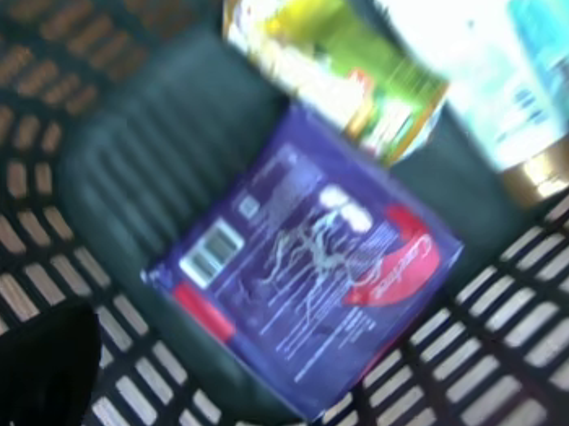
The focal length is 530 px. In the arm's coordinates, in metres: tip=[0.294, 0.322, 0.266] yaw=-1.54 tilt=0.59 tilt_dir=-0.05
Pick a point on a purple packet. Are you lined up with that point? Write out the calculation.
Purple packet: pixel (308, 269)
Going straight down, the gripper lands at: (319, 251)
Error right in the picture ≈ -0.005 m
Error up in the picture ≈ -0.009 m
Picture right, in the arm's axes = (cos(yaw), sin(yaw)) = (cos(-1.54), sin(-1.54)) = (0.031, -1.000)
Picture up, in the arm's axes = (-sin(yaw), cos(yaw)) = (1.000, 0.031)
Move = error right × picture right + error up × picture up = -0.005 × (0.031, -1.000) + (-0.009) × (1.000, 0.031) = (-0.009, 0.005) m
Goal = tip + move = (0.294, 0.322) + (-0.009, 0.005) = (0.285, 0.327) m
Length of the move = √((-0.009)² + 0.005²) = 0.010 m
Lined up (within 0.02 m)? 0.010 < 0.02, so yes
